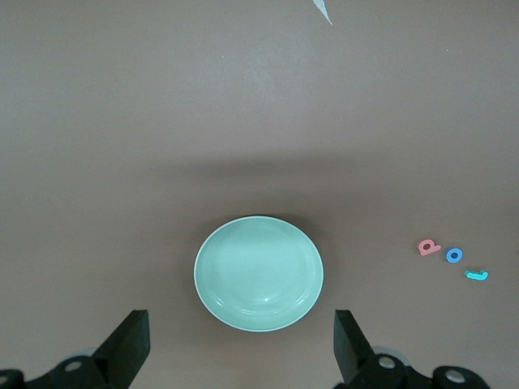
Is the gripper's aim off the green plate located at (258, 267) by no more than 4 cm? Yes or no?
no
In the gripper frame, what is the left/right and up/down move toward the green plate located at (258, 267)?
right by 0.4 cm and down by 7.7 cm
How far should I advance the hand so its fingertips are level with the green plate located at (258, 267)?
about 33.2 cm
